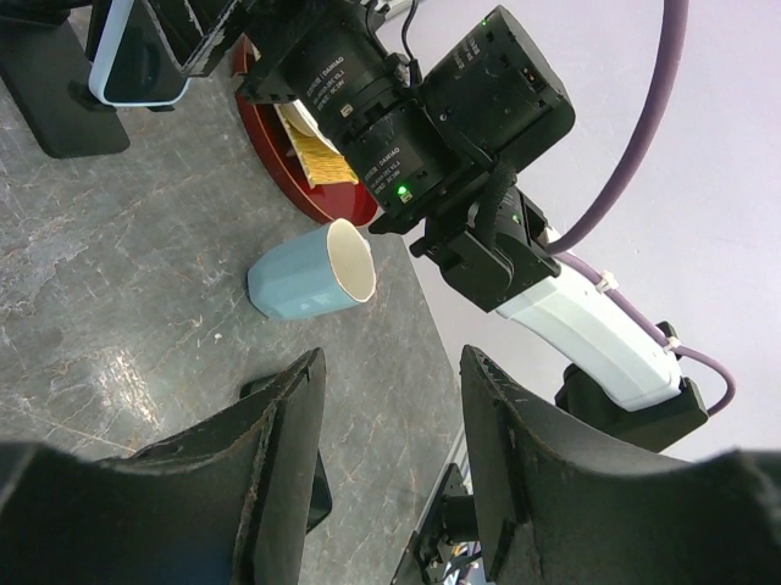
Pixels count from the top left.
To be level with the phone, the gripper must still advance 230 millimeters.
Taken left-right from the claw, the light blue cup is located 65 millimeters left.
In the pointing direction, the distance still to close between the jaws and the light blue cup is 204 millimeters.
